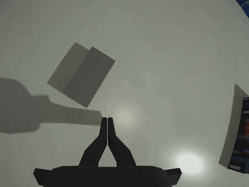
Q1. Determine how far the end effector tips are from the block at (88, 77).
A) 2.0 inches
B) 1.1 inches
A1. A)

